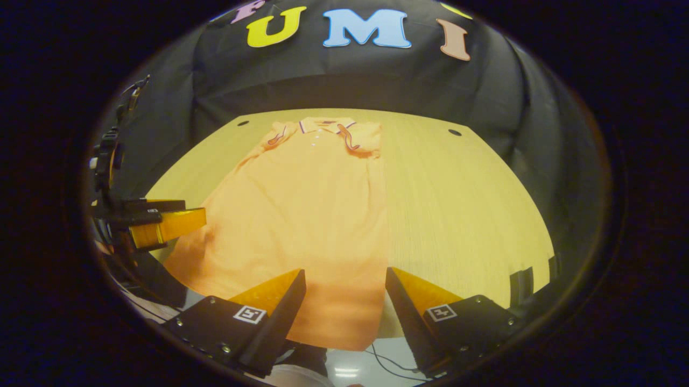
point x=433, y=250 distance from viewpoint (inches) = 7.7
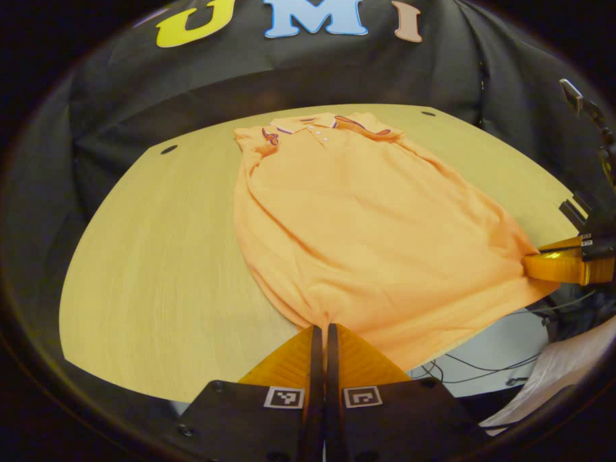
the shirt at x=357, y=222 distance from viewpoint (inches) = 9.2
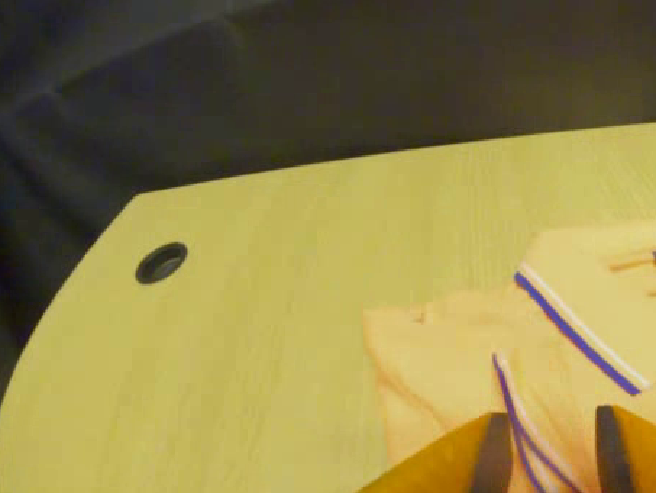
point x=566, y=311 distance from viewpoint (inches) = 8.2
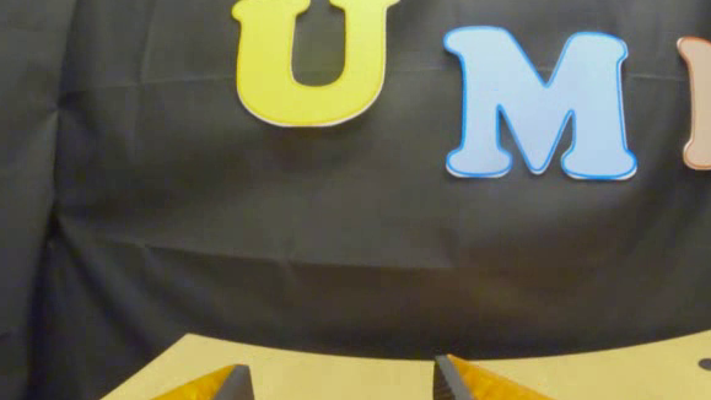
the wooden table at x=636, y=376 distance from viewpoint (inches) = 20.7
